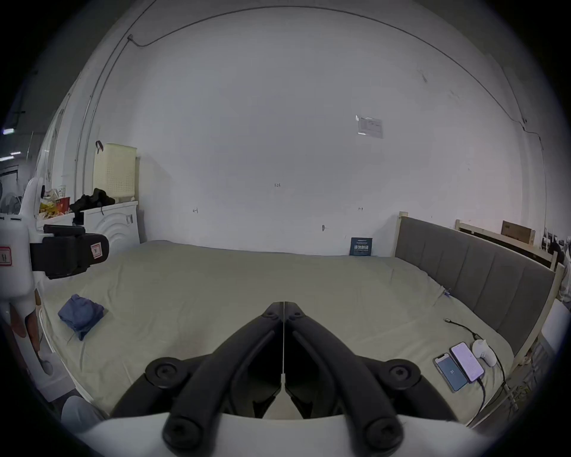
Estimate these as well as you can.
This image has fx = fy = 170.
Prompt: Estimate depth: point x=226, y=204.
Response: About 117.5 centimeters

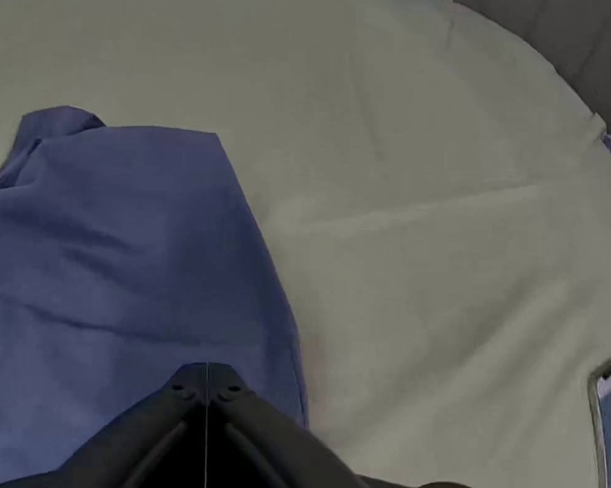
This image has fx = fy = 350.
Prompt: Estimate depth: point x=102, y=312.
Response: About 15.2 centimeters

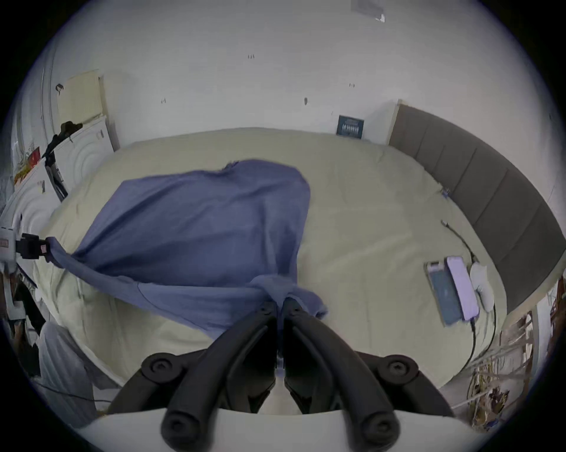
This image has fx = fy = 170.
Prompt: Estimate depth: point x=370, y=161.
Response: About 57.5 centimeters

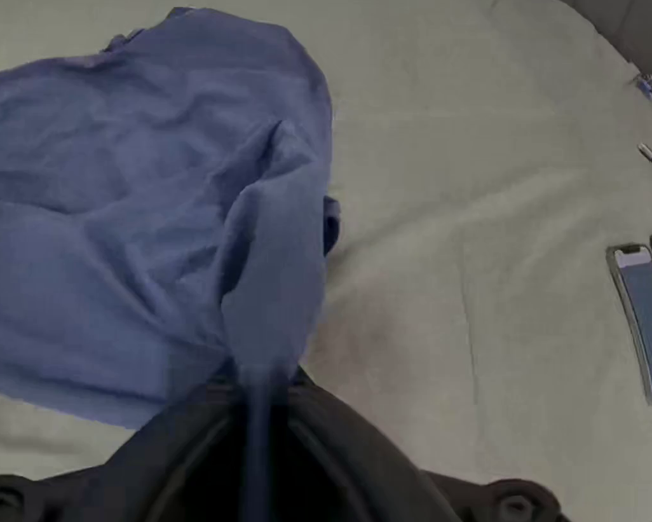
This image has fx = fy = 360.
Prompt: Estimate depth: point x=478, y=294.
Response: About 23.0 centimeters

